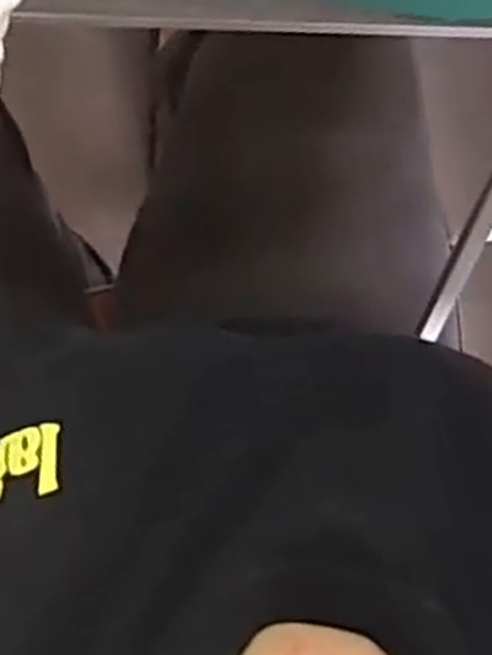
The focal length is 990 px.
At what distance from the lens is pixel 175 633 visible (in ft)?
0.887

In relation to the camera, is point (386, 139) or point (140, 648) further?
point (386, 139)

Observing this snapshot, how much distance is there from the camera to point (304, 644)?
28.9cm

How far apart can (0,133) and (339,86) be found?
24.7 centimetres

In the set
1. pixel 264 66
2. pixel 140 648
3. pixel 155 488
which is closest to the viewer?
pixel 140 648

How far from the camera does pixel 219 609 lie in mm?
277

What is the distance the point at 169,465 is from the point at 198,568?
41mm

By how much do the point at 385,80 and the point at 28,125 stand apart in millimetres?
697

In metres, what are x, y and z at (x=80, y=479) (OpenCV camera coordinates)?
(-0.051, 0.047, 0.307)

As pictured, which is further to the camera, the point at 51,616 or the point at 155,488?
the point at 155,488

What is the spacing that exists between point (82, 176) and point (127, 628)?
1.072 meters

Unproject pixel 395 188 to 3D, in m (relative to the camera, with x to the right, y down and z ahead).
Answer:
(0.105, -0.099, 0.698)

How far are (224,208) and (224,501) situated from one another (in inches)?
17.02

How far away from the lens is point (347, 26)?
0.538 m

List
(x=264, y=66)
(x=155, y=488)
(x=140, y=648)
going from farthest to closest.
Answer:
(x=264, y=66) → (x=155, y=488) → (x=140, y=648)

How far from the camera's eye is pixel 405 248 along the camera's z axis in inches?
27.70

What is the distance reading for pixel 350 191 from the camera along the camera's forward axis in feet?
2.296

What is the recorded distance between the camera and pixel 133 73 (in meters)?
1.197

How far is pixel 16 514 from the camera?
0.963 feet

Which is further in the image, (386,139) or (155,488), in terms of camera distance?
(386,139)

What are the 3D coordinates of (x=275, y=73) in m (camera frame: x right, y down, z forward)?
(0.021, -0.177, 0.681)

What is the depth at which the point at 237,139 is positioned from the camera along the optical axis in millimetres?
698

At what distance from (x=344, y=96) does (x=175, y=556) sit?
0.464 m
